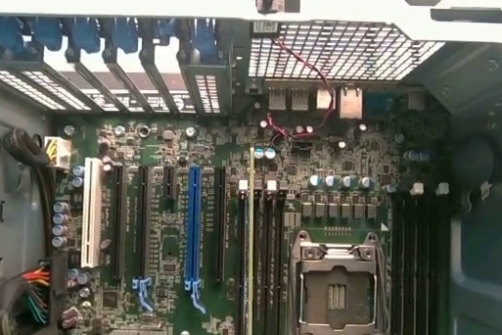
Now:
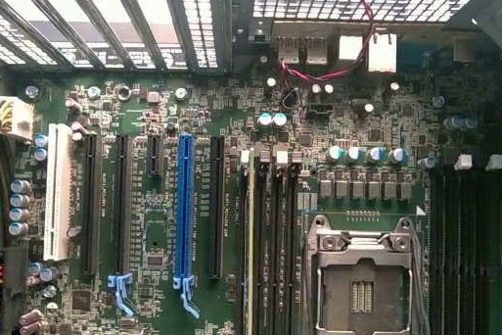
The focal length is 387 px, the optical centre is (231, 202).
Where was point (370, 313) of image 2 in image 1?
[343, 310]
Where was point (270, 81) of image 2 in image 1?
[262, 123]
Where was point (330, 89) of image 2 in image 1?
[310, 129]
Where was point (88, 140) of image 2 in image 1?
[116, 170]
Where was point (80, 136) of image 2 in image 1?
[110, 167]
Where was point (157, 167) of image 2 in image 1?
[171, 193]
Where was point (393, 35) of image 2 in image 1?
[360, 90]
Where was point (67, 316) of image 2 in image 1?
[98, 312]
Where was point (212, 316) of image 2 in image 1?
[216, 312]
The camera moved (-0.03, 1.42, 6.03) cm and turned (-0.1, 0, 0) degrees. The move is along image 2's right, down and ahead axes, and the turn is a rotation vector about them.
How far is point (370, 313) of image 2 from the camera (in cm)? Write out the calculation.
In image 1: (343, 310)
Lens distortion: small
With the camera's turn undone = (343, 310) rotated by (0.1, 0, 0) degrees = (343, 309)
Parallax in x = 343 − 370 = -27 px
Pixels from centre = 343 − 231 = 112 px
Depth = (focal length × move right − pixels from centre × move ahead) ÷ parallax = (387 × (-0.03) − 112 × 6.03) ÷ (-27) = (-11.61 − 675.36) ÷ (-27) = -686.97 ÷ (-27) = 25.4 cm
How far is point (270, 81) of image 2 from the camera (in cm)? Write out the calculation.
In image 1: (262, 123)
Lens distortion: small
With the camera's turn undone = (262, 123) rotated by (0.1, 0, 0) degrees = (262, 122)
Parallax in y = 122 − 81 = 41 px
Pixels from centre = 122 − 202 = -80 px
Depth = (focal length × move down − pixels from centre × move ahead) ÷ parallax = (387 × 1.42 − (-80) × 6.03) ÷ 41 = (549.54 − (-482.4)) ÷ 41 = 1031.94 ÷ 41 = 25.2 cm
